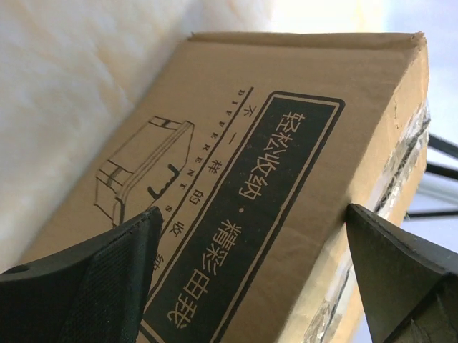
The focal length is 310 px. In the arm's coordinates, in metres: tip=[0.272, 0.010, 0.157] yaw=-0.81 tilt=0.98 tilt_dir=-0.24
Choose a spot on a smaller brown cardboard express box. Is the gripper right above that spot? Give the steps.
Smaller brown cardboard express box: pixel (252, 144)
Spot straight below the gripper: (254, 211)
Gap right in the image ≈ 0.022 m
Gap up in the image ≈ 0.025 m
Image right, in the arm's axes = (cos(yaw), sin(yaw)) = (cos(-0.81), sin(-0.81)) = (0.689, -0.724)
Image up, in the arm's axes = (-sin(yaw), cos(yaw)) = (0.724, 0.689)
Move = gap right × image right + gap up × image up = 0.022 × (0.689, -0.724) + 0.025 × (0.724, 0.689) = (0.033, 0.001) m
Goal = tip + move = (0.272, 0.010) + (0.033, 0.001) = (0.305, 0.011) m
Distance to move = √(0.033² + 0.001²) = 0.033 m
Lined up (within 0.02 m)? 0.033 ≥ 0.02, so no
